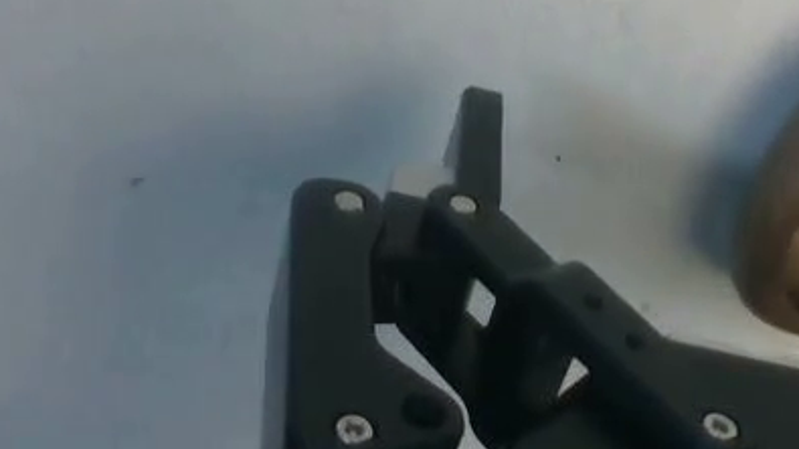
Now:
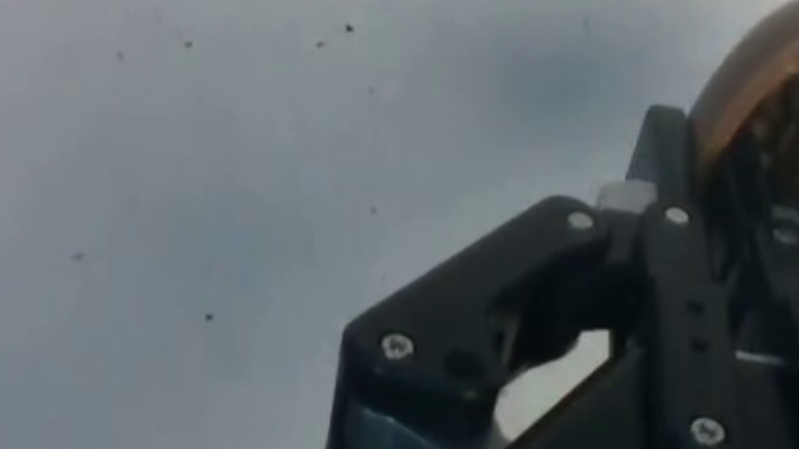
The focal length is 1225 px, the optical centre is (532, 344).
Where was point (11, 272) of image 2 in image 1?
[38, 194]
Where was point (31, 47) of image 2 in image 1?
out of view
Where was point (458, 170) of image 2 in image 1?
[689, 121]
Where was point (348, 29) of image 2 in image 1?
out of view
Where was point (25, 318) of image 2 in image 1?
[49, 259]
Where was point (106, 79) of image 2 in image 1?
out of view
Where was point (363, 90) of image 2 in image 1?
out of view
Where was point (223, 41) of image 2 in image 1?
out of view
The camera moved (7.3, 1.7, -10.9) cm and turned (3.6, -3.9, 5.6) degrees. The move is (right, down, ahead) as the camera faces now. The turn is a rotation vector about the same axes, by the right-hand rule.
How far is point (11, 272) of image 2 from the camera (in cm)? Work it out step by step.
Same point in image 1: (38, 194)
Lens distortion: small
With the camera's turn undone = (38, 194) rotated by (-3.6, 3.9, -5.6) degrees = (126, 318)
Shift in x = 126 - 11 = 115 px
Pixels from centre = 126 - 532 = -406 px
Depth = (focal length * move right - pixels from centre * move ahead) / shift = (1225 * 7.3 - (-406) * (-10.9)) / 115 = (8942.5 - 4425.4) / 115 = 4517.1 / 115 = 39.3 cm
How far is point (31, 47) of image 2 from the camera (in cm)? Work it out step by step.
Same point in image 1: out of view, so can't triangulate
Depth ~ 35.9 cm
